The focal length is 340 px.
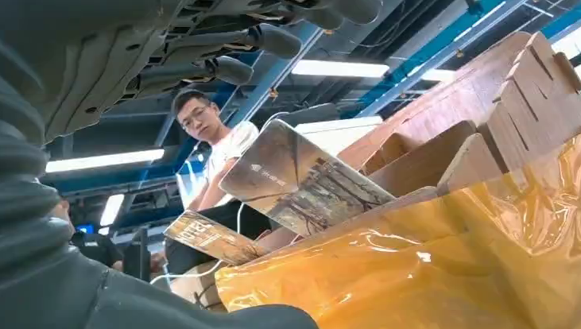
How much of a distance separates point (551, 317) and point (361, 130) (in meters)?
0.51

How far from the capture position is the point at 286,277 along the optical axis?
153mm

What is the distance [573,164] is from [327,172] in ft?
0.31

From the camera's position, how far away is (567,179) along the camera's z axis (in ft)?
0.38

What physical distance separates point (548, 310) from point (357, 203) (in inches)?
2.35

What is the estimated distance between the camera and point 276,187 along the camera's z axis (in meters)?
0.13

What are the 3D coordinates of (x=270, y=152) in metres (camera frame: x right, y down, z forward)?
(-0.007, -0.004, 0.116)

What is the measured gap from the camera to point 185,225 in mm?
179

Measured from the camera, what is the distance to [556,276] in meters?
0.09

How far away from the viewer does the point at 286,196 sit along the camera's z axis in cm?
12.9

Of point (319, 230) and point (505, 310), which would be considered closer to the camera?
point (505, 310)

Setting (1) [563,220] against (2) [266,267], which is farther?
(2) [266,267]

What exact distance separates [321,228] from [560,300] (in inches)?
3.10

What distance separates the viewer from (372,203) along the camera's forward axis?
116mm

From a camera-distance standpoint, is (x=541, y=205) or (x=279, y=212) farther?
(x=279, y=212)

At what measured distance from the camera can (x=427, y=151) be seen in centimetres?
12.5

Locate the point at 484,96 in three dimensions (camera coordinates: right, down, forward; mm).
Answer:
(109, -38, 190)

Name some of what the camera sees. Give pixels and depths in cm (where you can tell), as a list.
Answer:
- box (503, 98)
- printed card (304, 182): 12.0 cm
